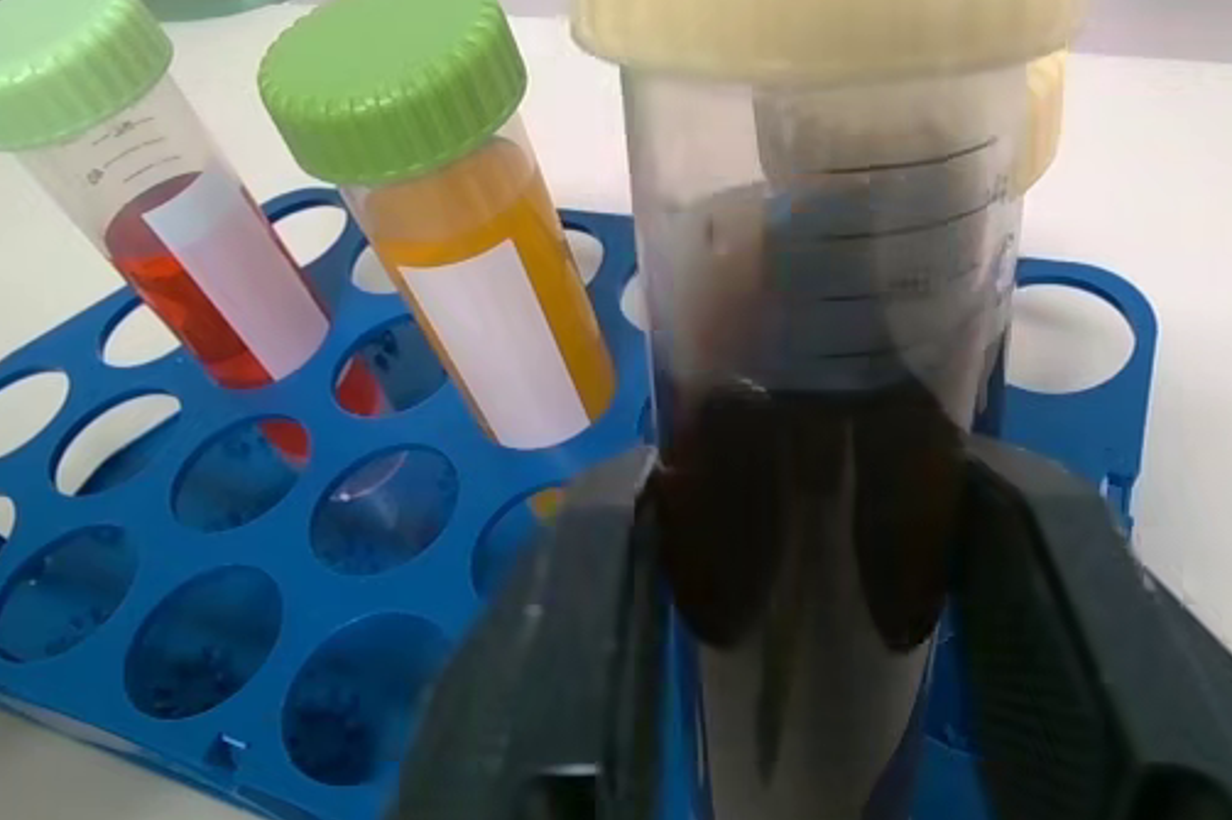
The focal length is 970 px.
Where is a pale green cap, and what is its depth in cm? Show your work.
Location: (400, 77)
Edge pixels: (279, 130), (511, 30)
Apparent size = √((511 - 279)² + (130 - 30)²) = 253 px
True size ≈ 3.4 cm
Depth = focal length × true size / apparent size = 970 × 3.4 / 253 = 13.0 cm
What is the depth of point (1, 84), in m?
0.147
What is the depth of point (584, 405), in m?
0.174
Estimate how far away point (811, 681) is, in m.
0.087
